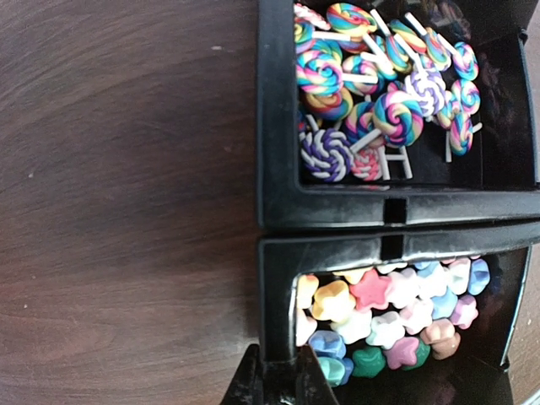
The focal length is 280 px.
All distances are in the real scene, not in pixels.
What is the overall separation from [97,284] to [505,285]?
0.247 meters

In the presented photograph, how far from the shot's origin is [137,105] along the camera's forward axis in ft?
0.424

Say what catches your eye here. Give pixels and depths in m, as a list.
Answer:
- candies [386, 332]: 0.145 m
- black tray [274, 126]: 0.064 m

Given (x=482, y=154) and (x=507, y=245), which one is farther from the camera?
(x=482, y=154)

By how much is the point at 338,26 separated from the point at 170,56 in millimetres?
88

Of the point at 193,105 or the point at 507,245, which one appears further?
the point at 193,105

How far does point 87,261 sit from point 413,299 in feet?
0.616

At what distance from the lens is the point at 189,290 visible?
143 millimetres

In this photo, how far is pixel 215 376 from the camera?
0.493 feet

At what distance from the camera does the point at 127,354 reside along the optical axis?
142mm

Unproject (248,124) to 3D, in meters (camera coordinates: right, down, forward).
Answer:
(-0.015, -0.044, 0.138)

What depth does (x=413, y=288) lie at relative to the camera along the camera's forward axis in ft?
0.477

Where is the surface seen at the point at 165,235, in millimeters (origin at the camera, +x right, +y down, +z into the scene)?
(-57, 13, 138)

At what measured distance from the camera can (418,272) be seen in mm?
147

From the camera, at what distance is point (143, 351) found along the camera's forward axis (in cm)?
14.3

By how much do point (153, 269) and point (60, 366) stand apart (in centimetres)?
11.4

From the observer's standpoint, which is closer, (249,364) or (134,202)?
(249,364)

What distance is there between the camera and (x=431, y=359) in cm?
15.7
